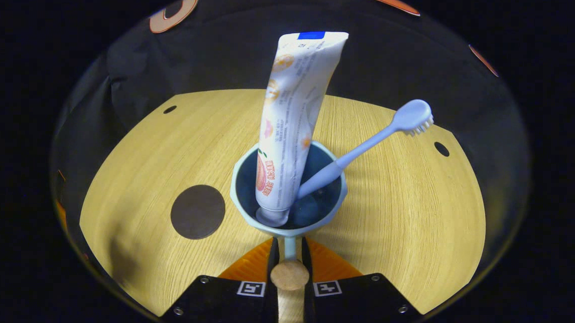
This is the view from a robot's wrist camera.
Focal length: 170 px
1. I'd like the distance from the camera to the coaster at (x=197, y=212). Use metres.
0.176 m
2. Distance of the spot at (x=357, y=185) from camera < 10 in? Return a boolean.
True
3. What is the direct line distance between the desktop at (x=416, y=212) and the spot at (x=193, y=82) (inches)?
27.0 in
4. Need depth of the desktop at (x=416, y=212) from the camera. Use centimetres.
15.4 cm
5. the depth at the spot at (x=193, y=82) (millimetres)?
423 mm
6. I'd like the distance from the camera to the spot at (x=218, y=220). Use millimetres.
169 mm
